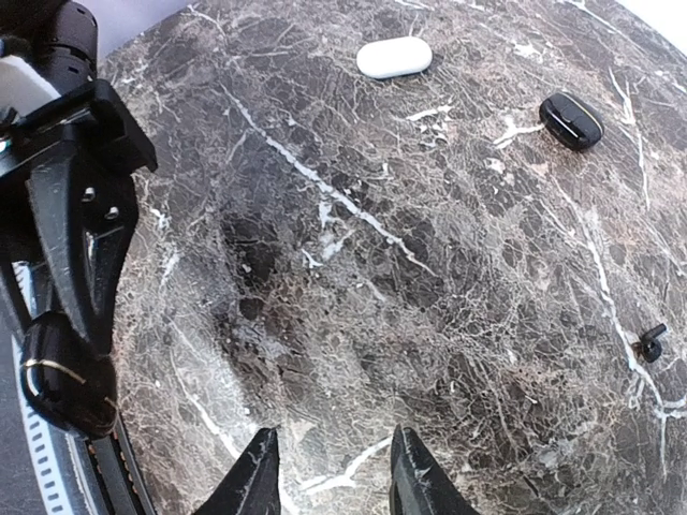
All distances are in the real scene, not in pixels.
The point at [528, 100] lies at a distance from the point at [563, 116] of about 45mm.
Looking through the camera, the point at [563, 116] is about 229mm away.
The 3D distance between the point at [535, 65] and the point at [539, 435] comes to 311mm.
The camera is separated from the point at [273, 214] by 262mm.
The real-world distance between the point at [450, 399] and the point at [546, 215] is approximately 141mm.
Judging by eye, the point at [539, 435] is 175mm from the camera.
Judging by eye, the point at [546, 215] is 225mm from the camera.
From the viewpoint of this photo, the point at [528, 100] is 264mm away.
